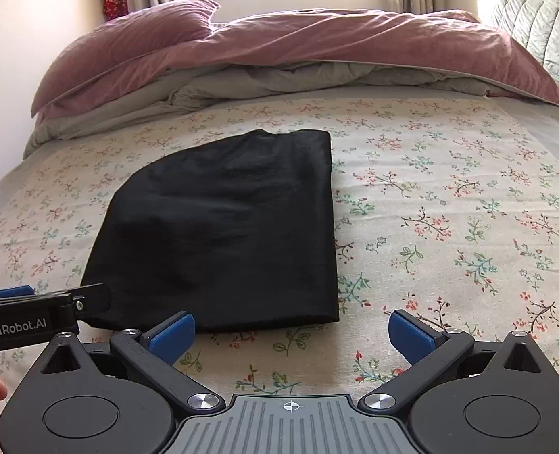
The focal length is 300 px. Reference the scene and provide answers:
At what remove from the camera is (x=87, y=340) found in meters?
0.226

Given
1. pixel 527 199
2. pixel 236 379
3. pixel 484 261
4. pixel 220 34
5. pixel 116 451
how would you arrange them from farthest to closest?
pixel 220 34 → pixel 527 199 → pixel 484 261 → pixel 236 379 → pixel 116 451

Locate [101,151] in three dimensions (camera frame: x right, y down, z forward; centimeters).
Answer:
(-40.9, -17.6, 58.8)

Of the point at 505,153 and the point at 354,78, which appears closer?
the point at 505,153

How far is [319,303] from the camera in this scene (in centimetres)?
20.9

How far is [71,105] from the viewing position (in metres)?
0.741

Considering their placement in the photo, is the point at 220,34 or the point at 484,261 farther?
the point at 220,34

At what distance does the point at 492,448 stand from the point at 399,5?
2456 millimetres

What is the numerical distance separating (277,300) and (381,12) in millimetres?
847

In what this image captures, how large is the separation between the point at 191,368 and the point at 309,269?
0.395 ft

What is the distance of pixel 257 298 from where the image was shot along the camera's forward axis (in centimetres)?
22.4

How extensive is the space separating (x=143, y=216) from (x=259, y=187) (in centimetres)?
12.5

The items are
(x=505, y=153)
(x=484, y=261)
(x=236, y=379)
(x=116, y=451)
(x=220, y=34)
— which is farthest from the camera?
(x=220, y=34)

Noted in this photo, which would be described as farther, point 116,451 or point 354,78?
point 354,78

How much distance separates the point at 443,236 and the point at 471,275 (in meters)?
0.054

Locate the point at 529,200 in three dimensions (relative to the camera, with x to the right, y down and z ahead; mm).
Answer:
(321, -39, 288)

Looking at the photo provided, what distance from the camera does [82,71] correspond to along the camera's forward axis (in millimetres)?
680

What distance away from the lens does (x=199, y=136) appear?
529 millimetres

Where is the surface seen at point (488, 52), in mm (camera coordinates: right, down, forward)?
(529, -467, 540)

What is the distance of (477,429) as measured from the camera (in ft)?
0.126

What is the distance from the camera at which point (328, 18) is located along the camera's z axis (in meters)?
0.607

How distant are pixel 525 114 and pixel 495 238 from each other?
51.5 cm

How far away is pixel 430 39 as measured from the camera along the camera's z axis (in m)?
0.556
